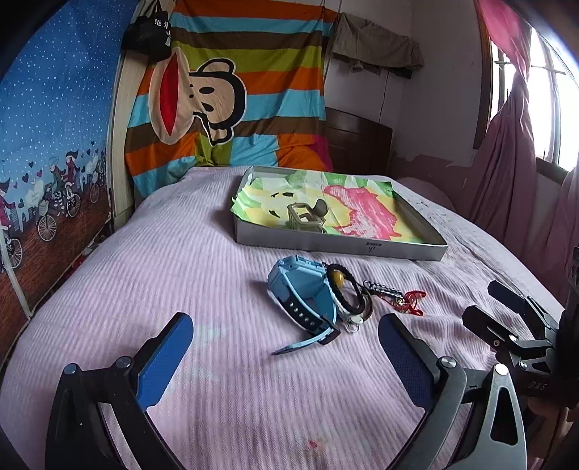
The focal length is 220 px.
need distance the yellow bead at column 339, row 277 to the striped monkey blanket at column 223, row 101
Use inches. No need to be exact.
~56 inches
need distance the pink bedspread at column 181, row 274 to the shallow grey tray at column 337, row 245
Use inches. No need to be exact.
~7 inches
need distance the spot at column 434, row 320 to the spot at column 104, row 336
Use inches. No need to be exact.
~11 inches
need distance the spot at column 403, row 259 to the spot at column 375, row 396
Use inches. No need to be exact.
~9 inches
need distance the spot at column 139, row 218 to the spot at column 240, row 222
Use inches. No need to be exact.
~5 inches
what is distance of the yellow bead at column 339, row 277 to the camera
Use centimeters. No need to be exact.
~22 centimeters
